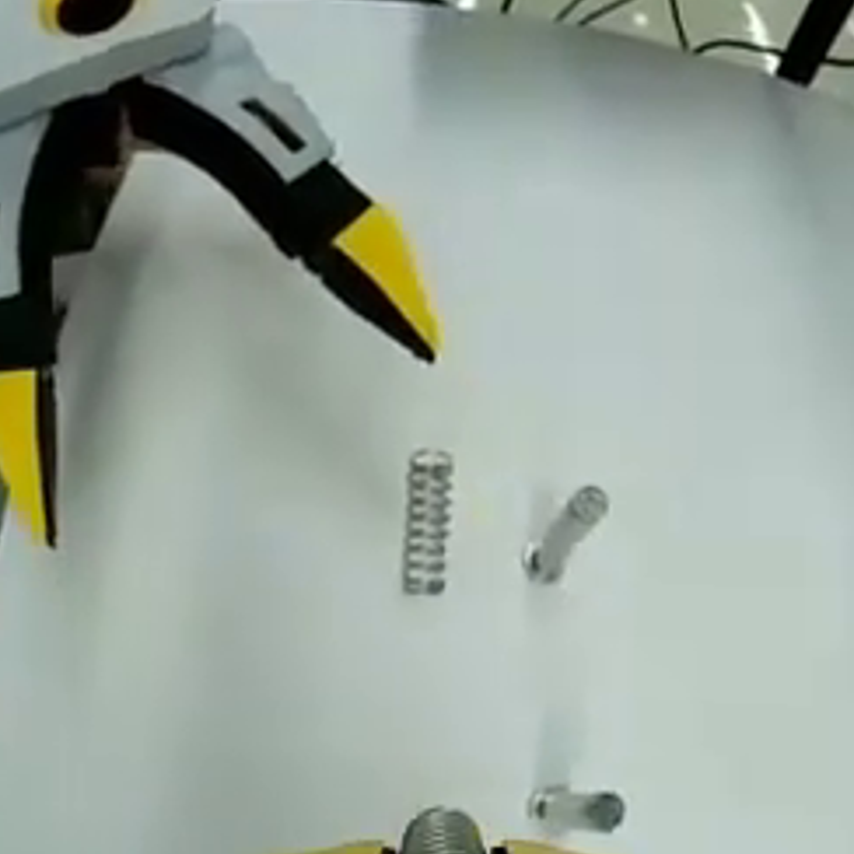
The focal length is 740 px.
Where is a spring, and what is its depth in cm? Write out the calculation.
Pixel: (432, 467)
Opposite edges: (423, 594), (431, 450)
Size in the image = √((431 - 423)² + (594 - 450)²) = 144 px
Real size ≈ 5.4 cm
Distance from the camera = focal length × real size / size in the image = 740 × 5.4 / 144 = 27.8 cm
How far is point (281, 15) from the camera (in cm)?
39.3
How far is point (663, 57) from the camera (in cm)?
41.3
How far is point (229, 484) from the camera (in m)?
0.273
